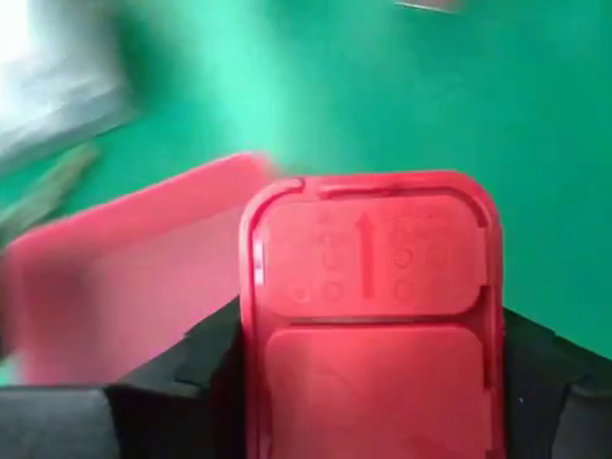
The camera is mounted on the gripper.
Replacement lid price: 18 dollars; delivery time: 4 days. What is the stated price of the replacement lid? 18 dollars
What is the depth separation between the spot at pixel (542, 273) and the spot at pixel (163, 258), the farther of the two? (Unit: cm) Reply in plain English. I'd say 5.1 centimeters.
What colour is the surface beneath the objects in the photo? Green
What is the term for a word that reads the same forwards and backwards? A palindrome
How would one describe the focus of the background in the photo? Soft and blurry
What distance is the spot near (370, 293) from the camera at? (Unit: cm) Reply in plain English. Depth: 8.4 centimeters.
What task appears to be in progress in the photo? A gripper appears to be holding or handling a reddish-pink plastic object.
